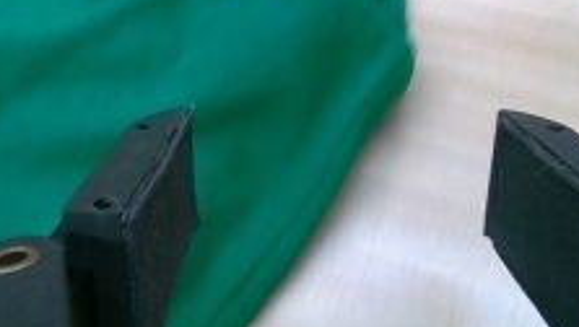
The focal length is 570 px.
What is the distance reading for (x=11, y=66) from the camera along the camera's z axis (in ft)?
0.584

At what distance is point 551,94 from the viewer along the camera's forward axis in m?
0.167

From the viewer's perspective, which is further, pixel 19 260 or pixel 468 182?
pixel 468 182

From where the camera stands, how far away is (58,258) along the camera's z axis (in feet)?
0.218

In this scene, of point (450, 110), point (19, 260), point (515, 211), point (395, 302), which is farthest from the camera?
point (450, 110)

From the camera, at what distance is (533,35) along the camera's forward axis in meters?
0.176

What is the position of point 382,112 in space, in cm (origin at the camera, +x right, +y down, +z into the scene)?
(2.8, -1.5, 16.8)

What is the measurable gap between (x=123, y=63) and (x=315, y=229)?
0.081 metres

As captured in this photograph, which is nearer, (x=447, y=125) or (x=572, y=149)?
(x=572, y=149)

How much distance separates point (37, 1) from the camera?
0.650 ft

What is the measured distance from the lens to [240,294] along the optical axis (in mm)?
150

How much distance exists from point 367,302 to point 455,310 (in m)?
0.022

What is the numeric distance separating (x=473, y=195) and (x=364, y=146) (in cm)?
3.3

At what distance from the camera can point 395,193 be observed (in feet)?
0.524

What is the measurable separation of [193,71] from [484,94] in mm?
89

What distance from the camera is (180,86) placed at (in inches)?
6.70

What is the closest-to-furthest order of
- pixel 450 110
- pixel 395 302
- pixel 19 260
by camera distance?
pixel 19 260 → pixel 395 302 → pixel 450 110

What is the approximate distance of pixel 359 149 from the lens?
164 mm

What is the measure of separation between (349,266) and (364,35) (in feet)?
0.228

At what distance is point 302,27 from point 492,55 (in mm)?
60

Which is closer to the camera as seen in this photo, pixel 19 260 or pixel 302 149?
pixel 19 260

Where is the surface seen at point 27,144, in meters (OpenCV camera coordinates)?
(-0.080, -0.006, 0.172)

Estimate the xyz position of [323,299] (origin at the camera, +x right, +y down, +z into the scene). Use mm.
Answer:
(9, 35, 150)
